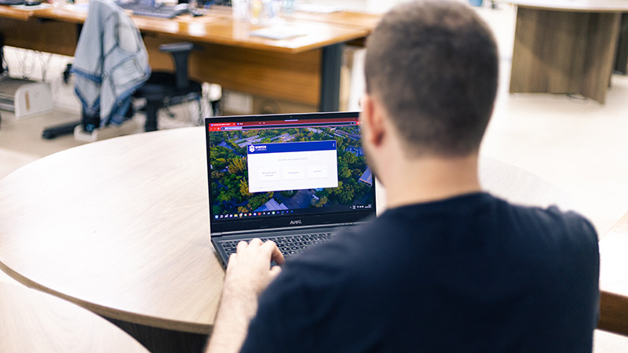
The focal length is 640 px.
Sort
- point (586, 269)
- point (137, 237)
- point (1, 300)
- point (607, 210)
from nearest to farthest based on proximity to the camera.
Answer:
point (586, 269), point (1, 300), point (137, 237), point (607, 210)

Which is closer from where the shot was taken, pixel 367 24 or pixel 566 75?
pixel 367 24

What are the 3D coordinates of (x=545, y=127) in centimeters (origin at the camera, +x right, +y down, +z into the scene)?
(173, -37, 473)

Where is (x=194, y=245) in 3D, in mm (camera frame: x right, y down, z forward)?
(-245, 142, 1302)

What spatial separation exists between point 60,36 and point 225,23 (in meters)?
1.32

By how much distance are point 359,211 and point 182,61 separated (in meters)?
2.34

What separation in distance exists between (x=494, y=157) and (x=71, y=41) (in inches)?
116

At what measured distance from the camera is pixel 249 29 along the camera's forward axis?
370 centimetres

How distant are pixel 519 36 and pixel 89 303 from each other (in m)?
5.25

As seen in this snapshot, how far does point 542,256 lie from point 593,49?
5318 mm

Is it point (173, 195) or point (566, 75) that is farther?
point (566, 75)

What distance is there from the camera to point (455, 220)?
2.24 feet

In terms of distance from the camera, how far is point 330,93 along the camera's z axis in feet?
12.4

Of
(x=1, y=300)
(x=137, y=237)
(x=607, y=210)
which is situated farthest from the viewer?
(x=607, y=210)

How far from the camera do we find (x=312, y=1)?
9078 millimetres

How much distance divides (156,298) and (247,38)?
2430 millimetres

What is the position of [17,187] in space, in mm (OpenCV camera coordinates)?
(-711, 27, 1526)

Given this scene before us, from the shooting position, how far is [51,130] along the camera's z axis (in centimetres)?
406

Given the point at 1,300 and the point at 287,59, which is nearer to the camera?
the point at 1,300

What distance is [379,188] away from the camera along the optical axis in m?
1.61

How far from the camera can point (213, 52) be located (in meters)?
4.11

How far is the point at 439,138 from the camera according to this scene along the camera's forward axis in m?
0.69

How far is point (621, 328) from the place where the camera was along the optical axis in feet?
4.36
